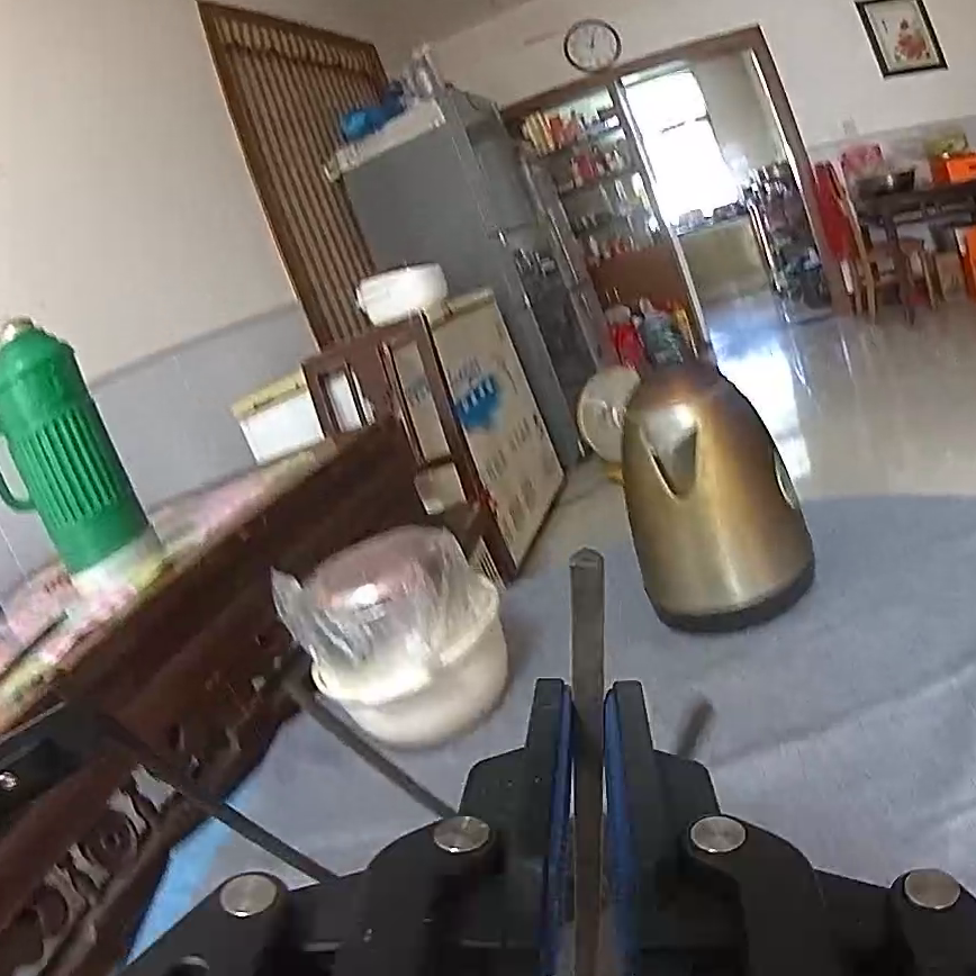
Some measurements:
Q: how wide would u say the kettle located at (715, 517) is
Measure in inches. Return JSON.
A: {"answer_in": 5.4}
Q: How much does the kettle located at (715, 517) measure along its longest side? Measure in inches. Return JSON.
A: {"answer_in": 8.7}
